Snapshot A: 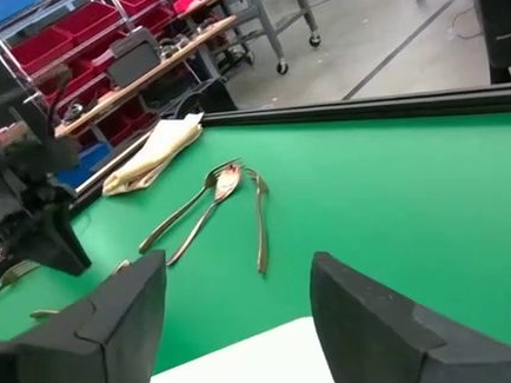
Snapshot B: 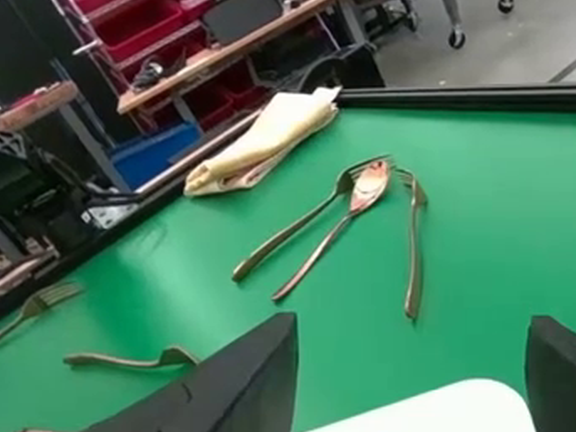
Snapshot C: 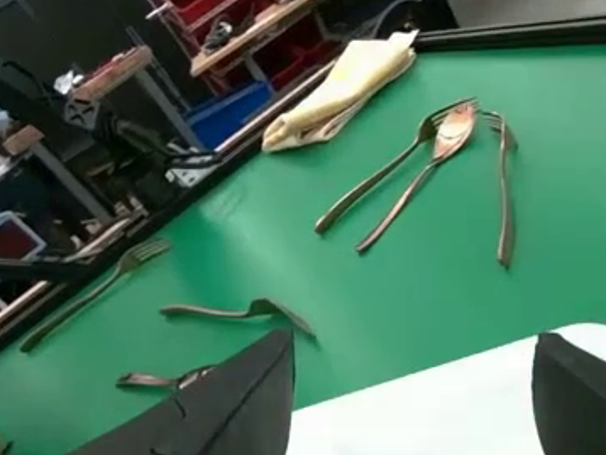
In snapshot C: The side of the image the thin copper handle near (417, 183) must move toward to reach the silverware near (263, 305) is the left.
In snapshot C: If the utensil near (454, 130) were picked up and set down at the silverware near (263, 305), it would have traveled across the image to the left.
